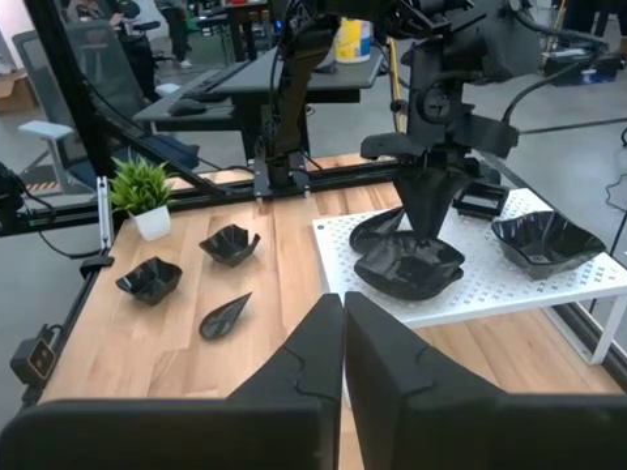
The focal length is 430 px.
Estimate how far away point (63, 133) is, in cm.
167.9
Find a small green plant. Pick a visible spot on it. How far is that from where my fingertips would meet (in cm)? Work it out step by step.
Where the fingertips would meet: at (344, 309), depth ≈ 10.9 cm
Small green plant: at (140, 193), depth ≈ 78.8 cm
Forward = object depth − fingertip depth = 78.8 − 10.9 = 67.9 cm
Right of the fingertips ≈ -31.2 cm
Down from the fingertips ≈ -9.9 cm
Total distance = √(forward² + right² + down²) = √(67.9² + (-31.2)² + (-9.9)²) = 75.4 cm
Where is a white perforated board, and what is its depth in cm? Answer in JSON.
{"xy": [494, 291], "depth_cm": 44.6}
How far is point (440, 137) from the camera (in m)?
0.423
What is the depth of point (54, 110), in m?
1.773
